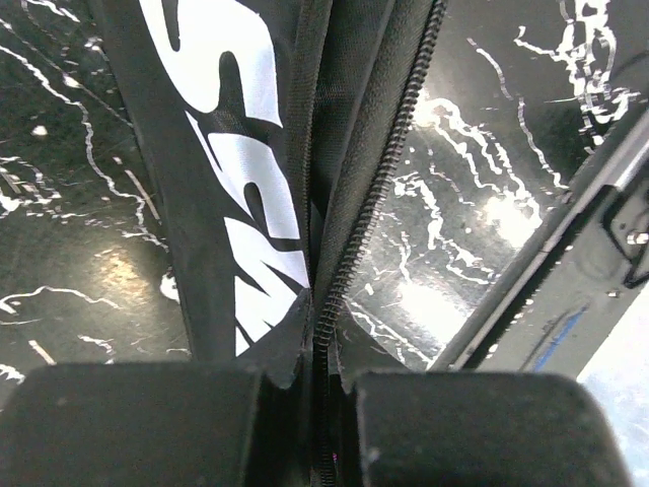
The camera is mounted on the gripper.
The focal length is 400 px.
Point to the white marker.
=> Not in the image
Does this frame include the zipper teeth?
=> Yes
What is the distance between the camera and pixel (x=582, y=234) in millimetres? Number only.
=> 333
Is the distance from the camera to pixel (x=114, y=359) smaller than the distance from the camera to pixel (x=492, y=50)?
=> Yes
